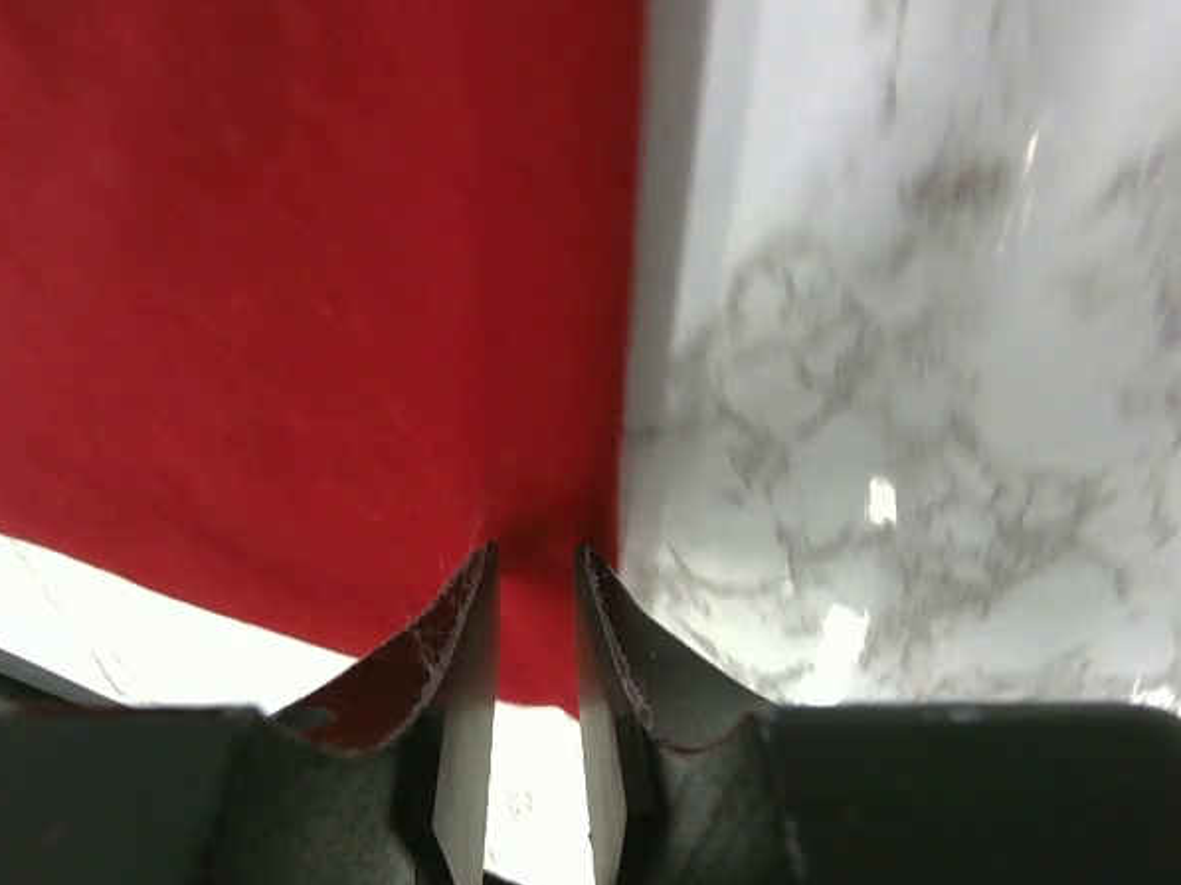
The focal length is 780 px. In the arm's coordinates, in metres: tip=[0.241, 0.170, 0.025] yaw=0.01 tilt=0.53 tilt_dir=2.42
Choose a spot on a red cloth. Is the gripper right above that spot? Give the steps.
Red cloth: at (273, 254)
Where the gripper would land: (567, 519)
Gap right in the picture ≈ -0.064 m
Gap up in the picture ≈ 0.050 m
Picture right, in the arm's axes = (cos(yaw), sin(yaw)) = (cos(0.01), sin(0.01)) = (1.000, 0.010)
Picture up, in the arm's axes = (-sin(yaw), cos(yaw)) = (-0.010, 1.000)
Move = gap right × picture right + gap up × picture up = -0.064 × (1.000, 0.010) + 0.050 × (-0.010, 1.000) = (-0.065, 0.049) m
New position = tip + move = (0.241, 0.170) + (-0.065, 0.049) = (0.176, 0.219) m
Length of the move = √((-0.065)² + 0.049²) = 0.081 m
Lined up (within 0.02 m)? 0.081 ≥ 0.02, so no
